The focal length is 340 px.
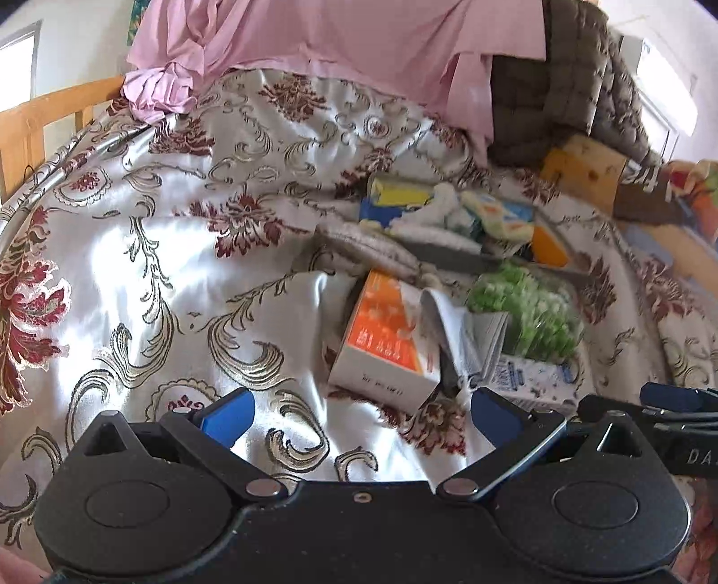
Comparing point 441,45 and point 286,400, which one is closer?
point 286,400

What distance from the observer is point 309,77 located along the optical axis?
2.144ft

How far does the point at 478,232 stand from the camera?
0.429 metres

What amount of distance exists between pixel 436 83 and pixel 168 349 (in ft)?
3.460

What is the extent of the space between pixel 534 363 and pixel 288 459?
0.250 m

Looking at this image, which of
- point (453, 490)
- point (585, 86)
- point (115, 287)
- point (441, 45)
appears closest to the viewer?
point (453, 490)

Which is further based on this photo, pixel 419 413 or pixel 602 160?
pixel 602 160

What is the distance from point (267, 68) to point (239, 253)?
24.51 inches

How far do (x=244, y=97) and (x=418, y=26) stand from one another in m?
0.680

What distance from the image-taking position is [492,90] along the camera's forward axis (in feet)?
2.414

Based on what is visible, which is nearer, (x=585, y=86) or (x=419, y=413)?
(x=419, y=413)

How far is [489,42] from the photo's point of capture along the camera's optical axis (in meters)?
0.646

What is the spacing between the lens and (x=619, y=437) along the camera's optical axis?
0.073 metres

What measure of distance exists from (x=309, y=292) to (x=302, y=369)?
0.082 m

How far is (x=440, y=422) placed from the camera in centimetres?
26.3

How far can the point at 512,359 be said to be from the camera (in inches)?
12.02

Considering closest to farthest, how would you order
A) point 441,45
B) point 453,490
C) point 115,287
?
1. point 453,490
2. point 115,287
3. point 441,45

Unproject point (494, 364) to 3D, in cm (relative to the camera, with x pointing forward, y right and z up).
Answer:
(28.2, 11.7, -4.8)

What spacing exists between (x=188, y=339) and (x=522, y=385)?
29.2 cm

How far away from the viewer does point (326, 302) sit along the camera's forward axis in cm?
31.1

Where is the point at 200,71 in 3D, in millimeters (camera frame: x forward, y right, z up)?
(656, -438, 644)

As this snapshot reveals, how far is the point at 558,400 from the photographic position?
269 mm

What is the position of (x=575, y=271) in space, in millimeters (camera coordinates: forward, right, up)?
(467, 349, 64)
